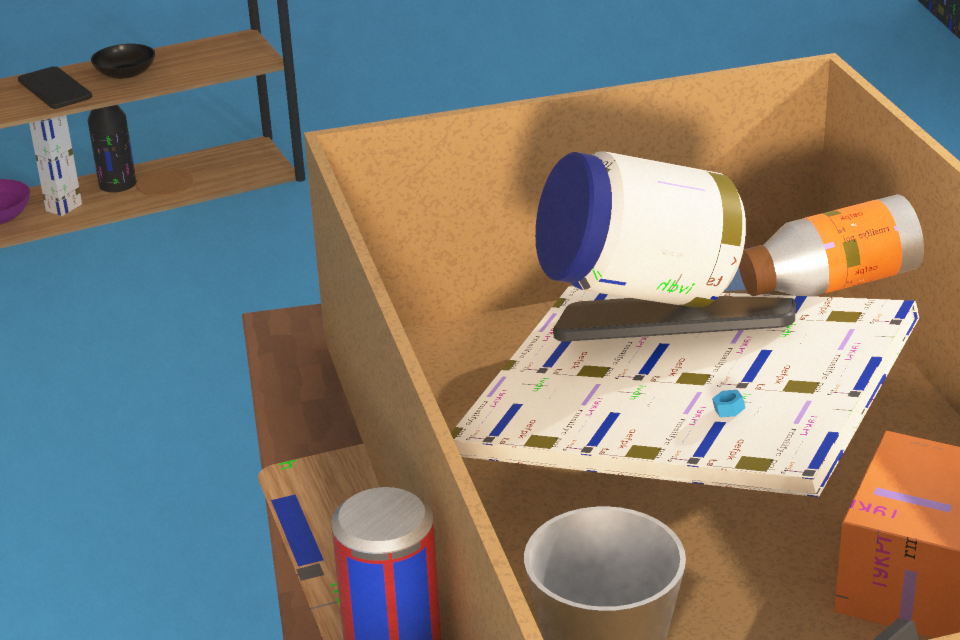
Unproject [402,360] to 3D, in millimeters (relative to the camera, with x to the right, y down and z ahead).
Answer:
(-43, 22, 962)

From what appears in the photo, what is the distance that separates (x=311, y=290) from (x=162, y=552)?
0.620 metres

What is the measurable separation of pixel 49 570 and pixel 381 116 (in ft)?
4.203

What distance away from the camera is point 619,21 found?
3.456 meters

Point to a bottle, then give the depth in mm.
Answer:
[836, 250], 1075 mm

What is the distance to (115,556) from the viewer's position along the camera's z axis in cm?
209.8

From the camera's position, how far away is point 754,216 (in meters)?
1.338

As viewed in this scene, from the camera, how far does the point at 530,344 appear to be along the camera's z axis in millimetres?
1144

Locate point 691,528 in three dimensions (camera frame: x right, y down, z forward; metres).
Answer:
(0.132, 0.130, 1.090)

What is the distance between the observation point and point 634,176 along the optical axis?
1.040 m

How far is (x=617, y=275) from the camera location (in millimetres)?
1044

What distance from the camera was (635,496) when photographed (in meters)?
1.119

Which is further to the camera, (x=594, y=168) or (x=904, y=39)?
(x=904, y=39)

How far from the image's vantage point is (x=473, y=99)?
3.170 meters

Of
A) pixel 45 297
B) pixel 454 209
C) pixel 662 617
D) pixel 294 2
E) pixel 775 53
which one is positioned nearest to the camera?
pixel 662 617

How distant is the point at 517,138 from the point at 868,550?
0.417 meters

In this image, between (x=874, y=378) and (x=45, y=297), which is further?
(x=45, y=297)

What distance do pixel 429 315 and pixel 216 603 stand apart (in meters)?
0.831

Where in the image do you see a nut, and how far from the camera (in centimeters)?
[728,403], 100.5 centimeters
